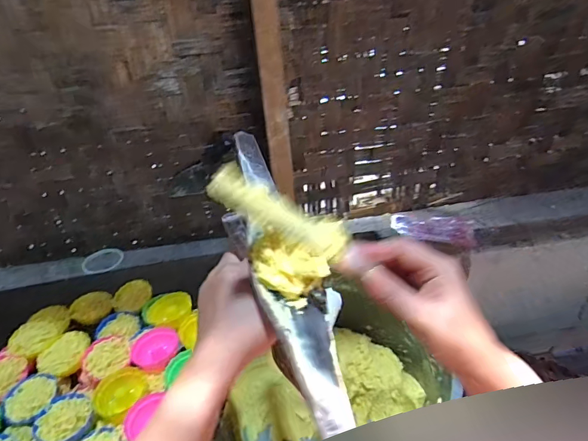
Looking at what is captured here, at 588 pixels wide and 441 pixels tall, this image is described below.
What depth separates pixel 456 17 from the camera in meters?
0.781

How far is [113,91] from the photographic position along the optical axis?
74.0cm

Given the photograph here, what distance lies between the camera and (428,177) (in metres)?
1.006

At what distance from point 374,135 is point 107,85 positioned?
55.4cm

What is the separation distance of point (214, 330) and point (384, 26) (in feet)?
2.242

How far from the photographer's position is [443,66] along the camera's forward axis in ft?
2.721

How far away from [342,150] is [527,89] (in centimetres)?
41.7

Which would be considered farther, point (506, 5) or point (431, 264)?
point (506, 5)

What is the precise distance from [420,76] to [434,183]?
11.53 inches

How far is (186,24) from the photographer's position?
2.280 feet

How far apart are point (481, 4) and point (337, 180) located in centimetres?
44.9

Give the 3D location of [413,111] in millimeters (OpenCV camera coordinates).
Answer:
(265, -242, 890)

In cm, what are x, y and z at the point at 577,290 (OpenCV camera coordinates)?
(77.8, 19.1, 110.1)

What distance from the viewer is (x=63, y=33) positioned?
0.673 metres

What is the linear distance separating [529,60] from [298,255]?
33.89 inches

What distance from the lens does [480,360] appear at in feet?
0.979

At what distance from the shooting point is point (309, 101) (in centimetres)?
82.8

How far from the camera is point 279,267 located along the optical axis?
0.281 metres

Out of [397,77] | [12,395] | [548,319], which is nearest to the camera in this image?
[12,395]

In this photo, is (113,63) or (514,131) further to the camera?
(514,131)

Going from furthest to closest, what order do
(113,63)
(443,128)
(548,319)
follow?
(548,319) > (443,128) > (113,63)

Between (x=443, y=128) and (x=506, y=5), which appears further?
(x=443, y=128)

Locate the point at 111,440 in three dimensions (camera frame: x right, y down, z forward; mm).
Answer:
(-193, 233, 424)
